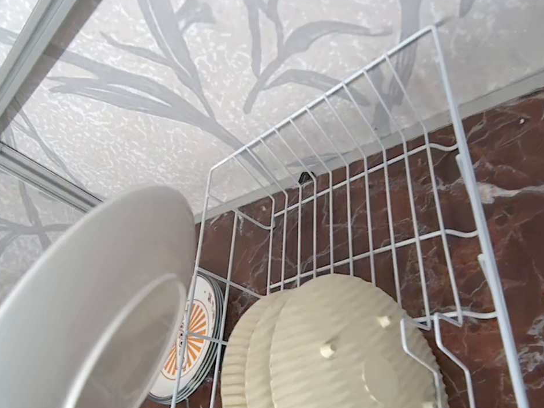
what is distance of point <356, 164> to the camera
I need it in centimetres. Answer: about 57.0 centimeters
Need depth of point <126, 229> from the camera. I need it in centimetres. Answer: about 16.8 centimeters
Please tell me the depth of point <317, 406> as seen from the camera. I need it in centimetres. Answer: about 26.3 centimeters
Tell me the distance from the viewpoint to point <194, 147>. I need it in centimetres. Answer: about 66.5 centimeters
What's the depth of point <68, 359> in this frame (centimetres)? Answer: about 14.9 centimeters
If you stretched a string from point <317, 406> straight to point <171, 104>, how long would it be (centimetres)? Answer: about 46.7 centimeters
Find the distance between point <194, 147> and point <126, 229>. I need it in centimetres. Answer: about 51.1 centimeters
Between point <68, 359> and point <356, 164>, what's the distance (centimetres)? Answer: about 47.9 centimeters
